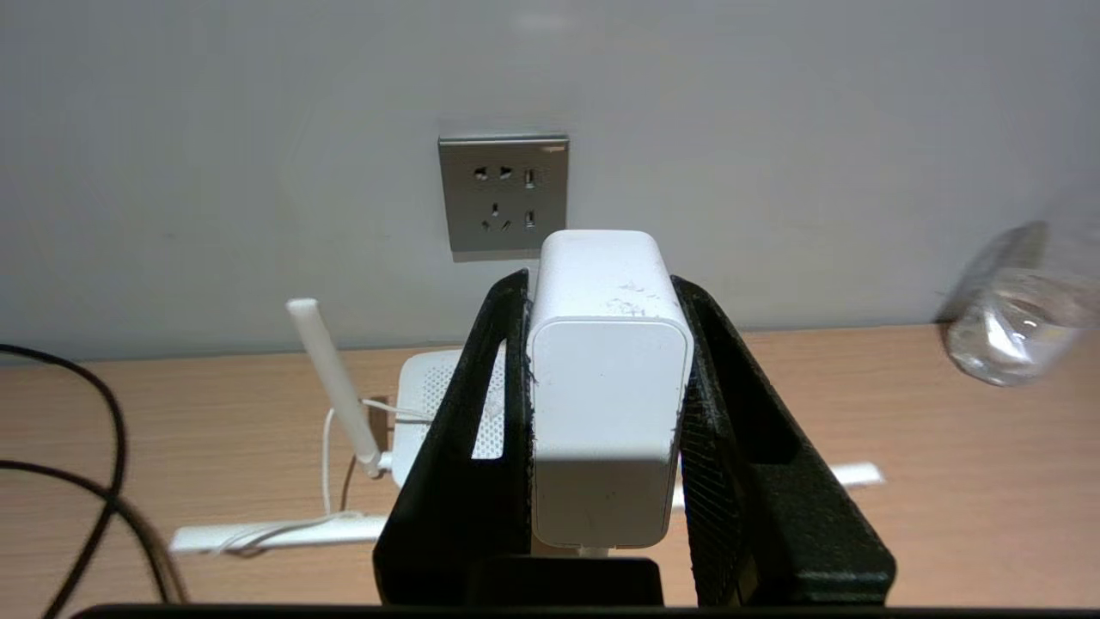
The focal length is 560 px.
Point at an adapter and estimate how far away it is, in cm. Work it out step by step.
Position in the image: (608, 404)
Endpoints: (530, 386), (685, 391)
Size in pixels = √((685 - 530)² + (391 - 386)²) = 155 px
Real size ≈ 2.5 cm
Distance from the camera = focal length · real size / size in pixels = 560 · 2.5 / 155 = 9.0 cm
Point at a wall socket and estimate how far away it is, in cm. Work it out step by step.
Position in the image: (504, 194)
Endpoints: (443, 195), (567, 191)
Size in pixels = √((567 - 443)² + (195 - 191)²) = 124 px
Real size ≈ 8.2 cm
Distance from the camera = focal length · real size / size in pixels = 560 · 8.2 / 124 = 37.0 cm
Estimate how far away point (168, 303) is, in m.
0.404
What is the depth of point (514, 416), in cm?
8.5
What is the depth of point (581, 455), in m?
0.098
